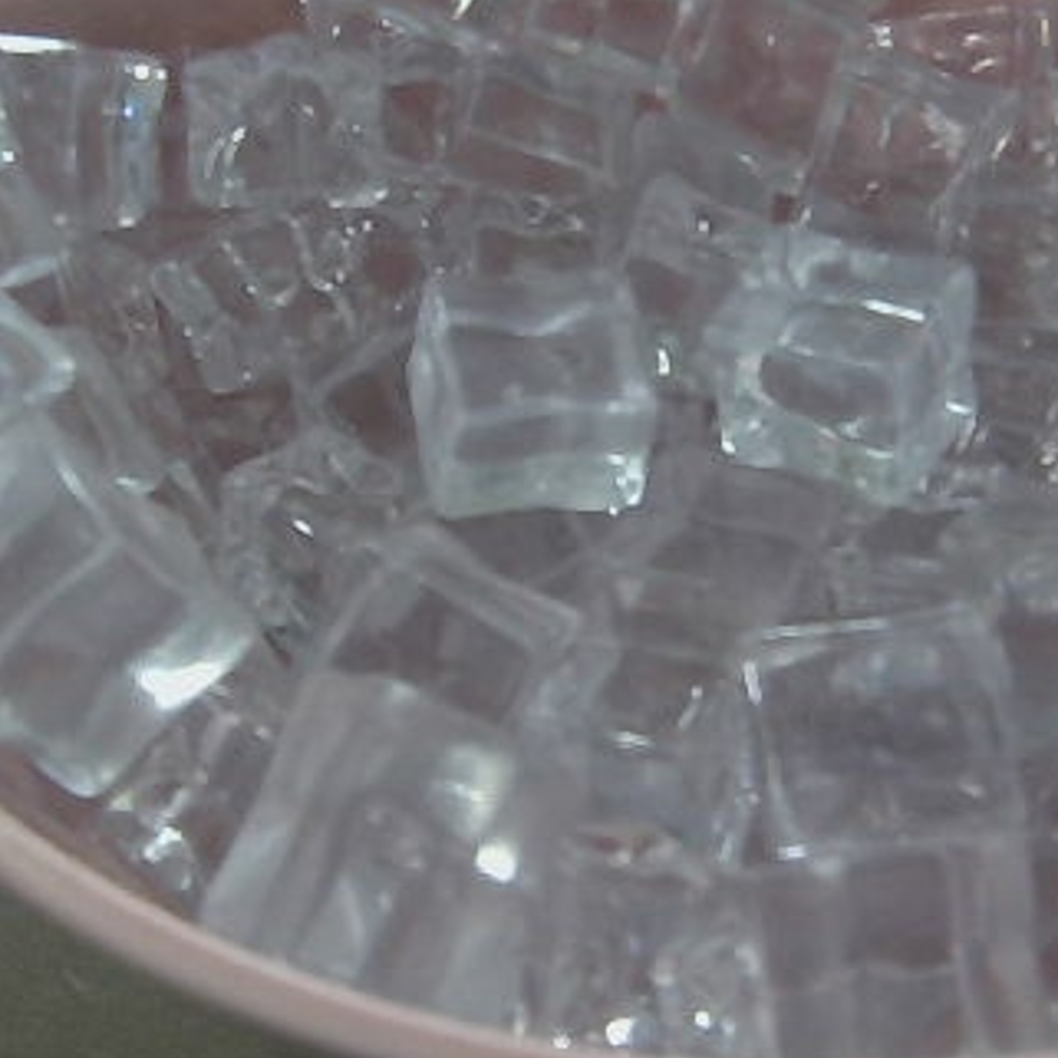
| true width of the ice at (x=529, y=367) | 1.1 inches |
